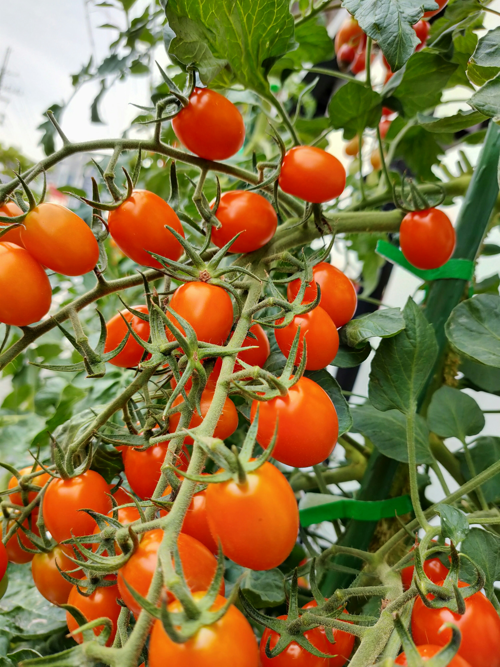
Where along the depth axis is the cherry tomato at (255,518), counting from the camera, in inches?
6.8
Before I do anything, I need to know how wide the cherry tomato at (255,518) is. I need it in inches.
1.1
